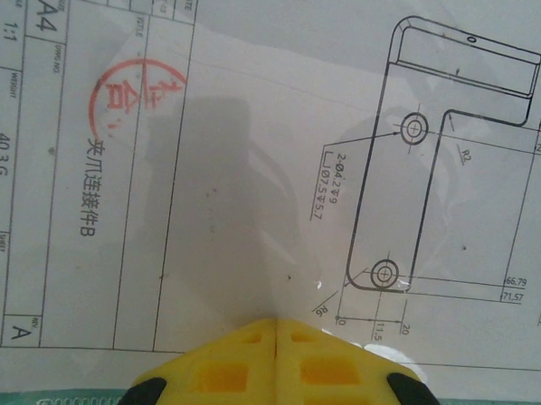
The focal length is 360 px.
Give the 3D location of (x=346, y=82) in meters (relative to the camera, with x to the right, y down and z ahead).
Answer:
(0.020, -0.031, 0.093)

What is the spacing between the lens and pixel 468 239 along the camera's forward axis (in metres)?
0.106

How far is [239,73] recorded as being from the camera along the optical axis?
87mm

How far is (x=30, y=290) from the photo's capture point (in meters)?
0.085

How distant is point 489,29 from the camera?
99 mm

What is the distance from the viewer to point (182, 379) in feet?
0.206

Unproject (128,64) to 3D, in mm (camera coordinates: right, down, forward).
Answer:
(-33, -32, 82)

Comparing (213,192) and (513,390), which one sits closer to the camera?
(213,192)

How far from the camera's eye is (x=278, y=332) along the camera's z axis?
0.082m

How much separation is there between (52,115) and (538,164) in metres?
0.134

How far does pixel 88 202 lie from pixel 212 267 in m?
0.034

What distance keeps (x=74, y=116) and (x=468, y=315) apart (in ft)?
0.406

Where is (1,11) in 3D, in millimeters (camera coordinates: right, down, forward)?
(-58, -41, 77)

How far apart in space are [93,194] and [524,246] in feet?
0.411

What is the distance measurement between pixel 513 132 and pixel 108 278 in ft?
0.393

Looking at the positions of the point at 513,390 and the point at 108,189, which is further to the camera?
the point at 513,390

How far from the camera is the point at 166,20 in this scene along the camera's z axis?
0.083 meters

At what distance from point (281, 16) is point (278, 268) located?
64 millimetres

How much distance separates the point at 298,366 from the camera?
0.068 meters

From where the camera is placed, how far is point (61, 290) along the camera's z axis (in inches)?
3.40

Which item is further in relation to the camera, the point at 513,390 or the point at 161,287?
the point at 513,390
